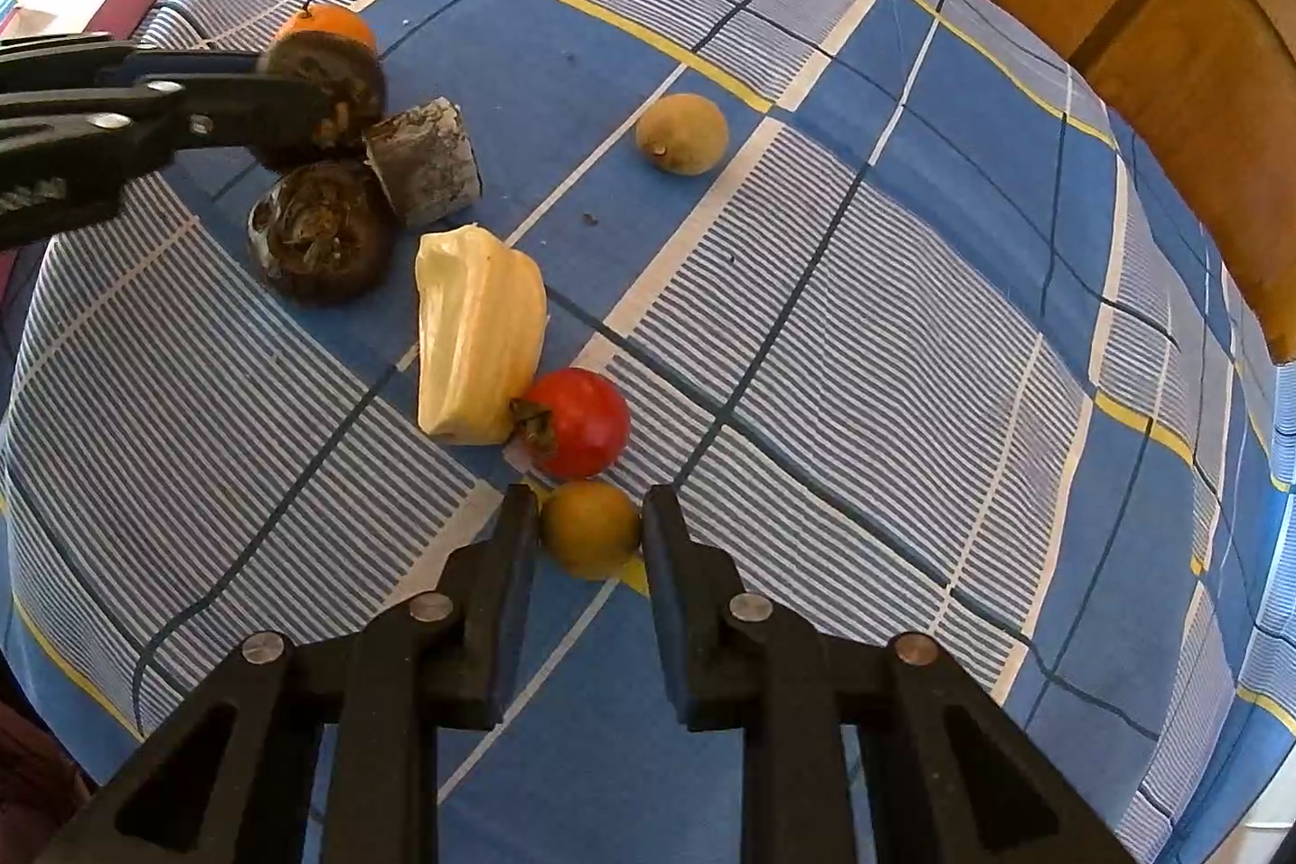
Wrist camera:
- how wide is the small yellow fruit seen at (587,519), more than 1.1 centimeters?
= yes
- What's the distance to the small tan round fruit seen at (682,136) from the camera position? In cm, please. Leave out the unit.
= 15.5
